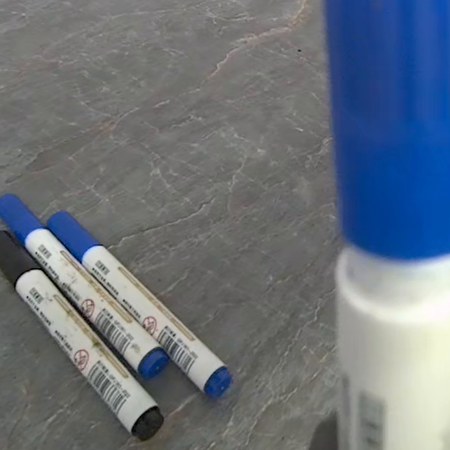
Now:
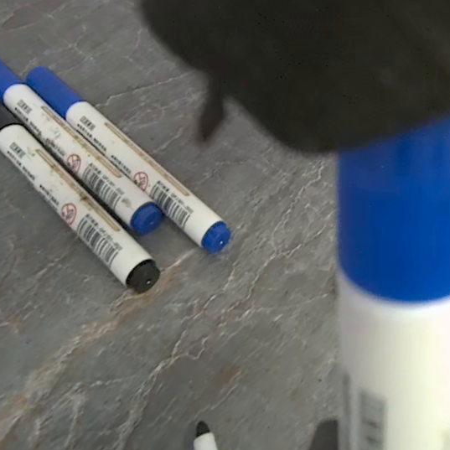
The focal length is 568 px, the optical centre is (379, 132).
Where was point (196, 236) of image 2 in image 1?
[199, 382]
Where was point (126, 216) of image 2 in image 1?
[134, 362]
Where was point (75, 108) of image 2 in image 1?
[91, 252]
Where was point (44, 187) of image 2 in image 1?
[59, 332]
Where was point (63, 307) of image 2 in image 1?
out of view
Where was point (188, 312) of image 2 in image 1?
out of view
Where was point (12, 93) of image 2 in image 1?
[34, 238]
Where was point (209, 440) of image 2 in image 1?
out of view
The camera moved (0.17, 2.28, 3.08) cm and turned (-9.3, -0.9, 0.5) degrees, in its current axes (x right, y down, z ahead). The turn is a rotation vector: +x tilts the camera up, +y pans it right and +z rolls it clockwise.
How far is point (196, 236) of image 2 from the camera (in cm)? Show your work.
In image 1: (199, 382)
Lens distortion: small, but non-square pixels can throw off triangulation
Estimated depth ~ 24.8 cm
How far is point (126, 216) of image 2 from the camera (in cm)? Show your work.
In image 1: (134, 362)
Lens distortion: small, but non-square pixels can throw off triangulation
Estimated depth ~ 24.8 cm
